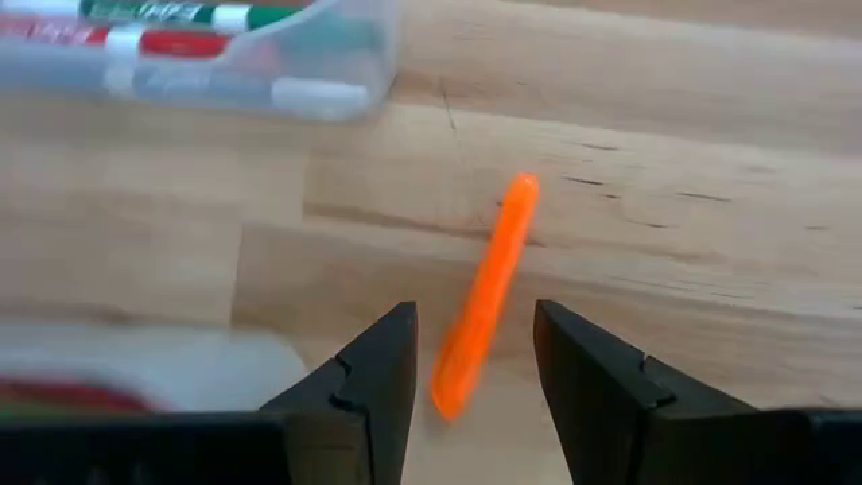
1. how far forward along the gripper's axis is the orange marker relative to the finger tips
Approximately 4.6 cm
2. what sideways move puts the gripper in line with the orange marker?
0.5 cm right
